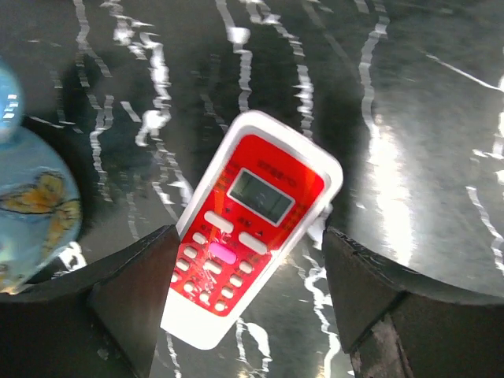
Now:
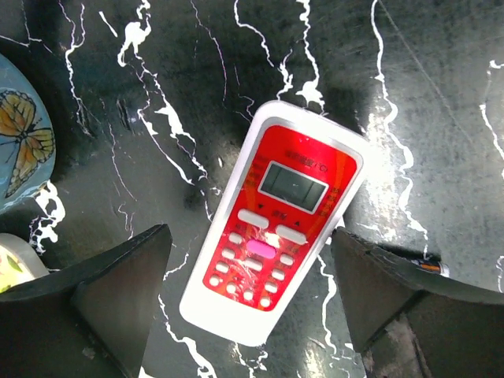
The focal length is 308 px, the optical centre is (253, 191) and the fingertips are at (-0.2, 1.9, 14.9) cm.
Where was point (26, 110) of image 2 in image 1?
[56, 187]
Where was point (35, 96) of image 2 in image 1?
[64, 172]
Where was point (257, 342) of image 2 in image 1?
out of view
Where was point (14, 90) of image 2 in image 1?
[48, 168]
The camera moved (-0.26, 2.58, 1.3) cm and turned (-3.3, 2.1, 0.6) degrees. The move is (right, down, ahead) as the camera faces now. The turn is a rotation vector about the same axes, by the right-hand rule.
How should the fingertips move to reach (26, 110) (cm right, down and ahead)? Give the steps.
In image 1: (56, 187)
Lens distortion: small
Without the rotation = (56, 187) rotated by (3.3, -2.1, -0.6) degrees = (39, 171)
Shift in y = 171 − 110 = 61 px
Pixels from centre = 171 − 191 = -20 px
Depth = (focal length × move down − pixels from centre × move ahead) ÷ shift = (308 × 2.58 − (-20) × 1.3) ÷ 61 = (794.64 − (-26)) ÷ 61 = 820.64 ÷ 61 = 13.5 cm
Right of the camera ≈ -10.1 cm
Down from the camera ≈ -3.6 cm
From the fingertips = (right, down, depth) − fingertips = (-10.1, -3.6, 13.5) − (-0.2, 1.9, 14.9) = (-9.9, -5.5, -1.4) cm
Between the fingers? no
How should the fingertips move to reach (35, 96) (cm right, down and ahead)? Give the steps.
In image 1: (64, 172)
Lens distortion: small
Without the rotation = (64, 172) rotated by (3.3, -2.1, -0.6) degrees = (47, 156)
Shift in y = 156 − 96 = 60 px
Pixels from centre = 156 − 191 = -35 px
Depth = (focal length × move down − pixels from centre × move ahead) ÷ shift = (308 × 2.58 − (-35) × 1.3) ÷ 60 = (794.64 − (-45.5)) ÷ 60 = 840.14 ÷ 60 = 14.0 cm
Right of the camera ≈ -10.1 cm
Down from the camera ≈ -4.4 cm
From the fingertips = (right, down, depth) − fingertips = (-10.1, -4.4, 14.0) − (-0.2, 1.9, 14.9) = (-9.9, -6.3, -0.9) cm
Between the fingers? no
